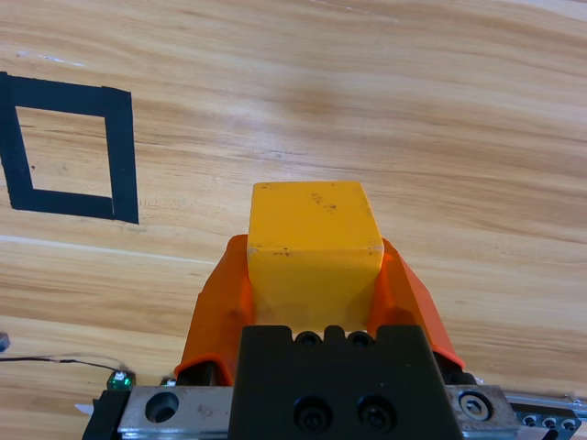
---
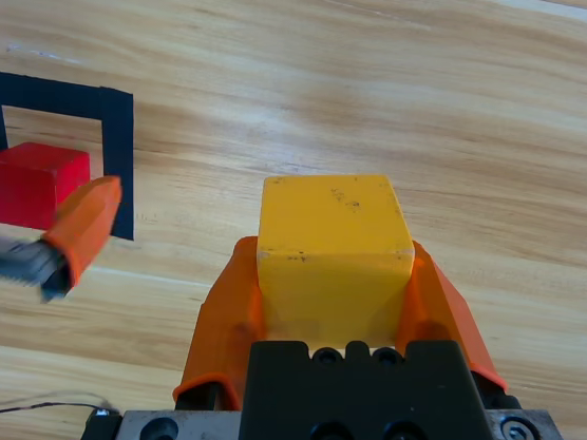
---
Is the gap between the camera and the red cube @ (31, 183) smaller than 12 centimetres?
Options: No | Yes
No
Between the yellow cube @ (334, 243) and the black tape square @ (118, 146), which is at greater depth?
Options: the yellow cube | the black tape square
the black tape square
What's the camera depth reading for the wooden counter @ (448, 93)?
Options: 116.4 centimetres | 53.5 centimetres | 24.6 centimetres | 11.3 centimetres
24.6 centimetres
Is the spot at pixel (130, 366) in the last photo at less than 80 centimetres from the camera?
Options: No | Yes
Yes
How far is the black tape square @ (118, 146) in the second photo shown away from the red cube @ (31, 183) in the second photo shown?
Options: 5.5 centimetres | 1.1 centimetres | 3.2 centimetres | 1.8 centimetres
5.5 centimetres
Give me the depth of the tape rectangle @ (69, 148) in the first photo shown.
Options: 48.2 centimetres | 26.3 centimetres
26.3 centimetres
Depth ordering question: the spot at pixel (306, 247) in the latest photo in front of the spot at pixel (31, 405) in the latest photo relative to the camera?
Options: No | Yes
Yes
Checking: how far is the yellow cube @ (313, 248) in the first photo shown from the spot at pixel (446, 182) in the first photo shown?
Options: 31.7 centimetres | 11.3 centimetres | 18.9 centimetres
18.9 centimetres
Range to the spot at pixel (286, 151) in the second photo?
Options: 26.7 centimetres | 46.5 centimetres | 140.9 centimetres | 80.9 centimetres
26.7 centimetres
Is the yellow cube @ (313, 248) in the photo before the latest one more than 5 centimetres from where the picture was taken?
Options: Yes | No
Yes
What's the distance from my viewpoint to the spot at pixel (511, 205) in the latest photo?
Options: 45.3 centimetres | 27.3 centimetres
27.3 centimetres
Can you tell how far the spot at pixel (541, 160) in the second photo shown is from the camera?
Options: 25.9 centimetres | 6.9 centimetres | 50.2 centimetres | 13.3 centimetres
25.9 centimetres
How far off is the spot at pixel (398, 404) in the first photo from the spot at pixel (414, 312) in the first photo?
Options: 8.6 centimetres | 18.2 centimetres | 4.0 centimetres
4.0 centimetres
